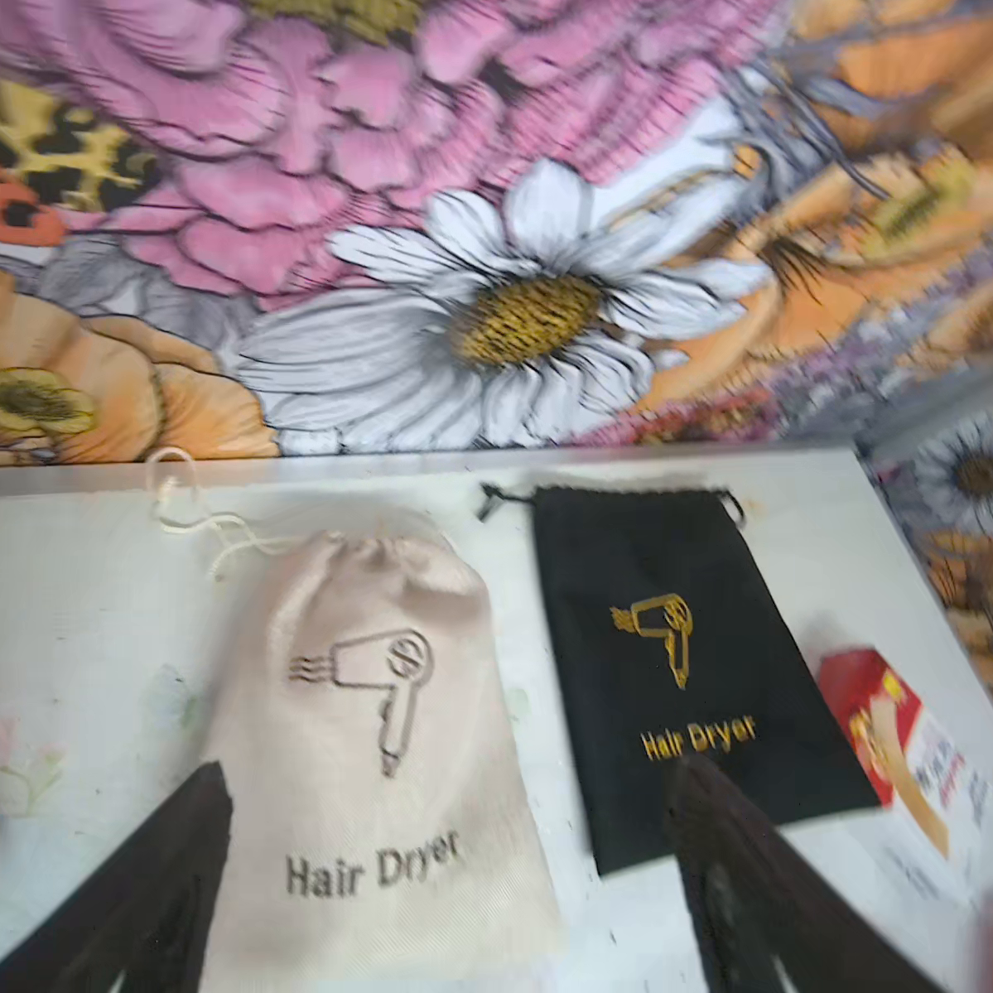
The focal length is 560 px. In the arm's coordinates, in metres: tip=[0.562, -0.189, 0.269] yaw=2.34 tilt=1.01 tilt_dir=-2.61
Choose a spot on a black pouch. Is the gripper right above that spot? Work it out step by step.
Black pouch: pixel (678, 659)
Going straight down, the gripper lands at: (315, 802)
Gap right in the picture ≈ 0.279 m
Gap up in the picture ≈ 0.092 m
Picture right, in the arm's axes = (cos(yaw), sin(yaw)) = (cos(2.34), sin(2.34)) = (-0.696, 0.718)
Picture up, in the arm's axes = (-sin(yaw), cos(yaw)) = (-0.718, -0.696)
Move = gap right * picture right + gap up * picture up = 0.279 * (-0.696, 0.718) + 0.092 * (-0.718, -0.696) = (-0.260, 0.136) m
Target = tip + move = (0.562, -0.189) + (-0.260, 0.136) = (0.302, -0.053) m
Distance to move = sqrt((-0.260)^2 + 0.136^2) = 0.293 m
Lined up (within 0.02 m)? 0.293 >= 0.02, so no
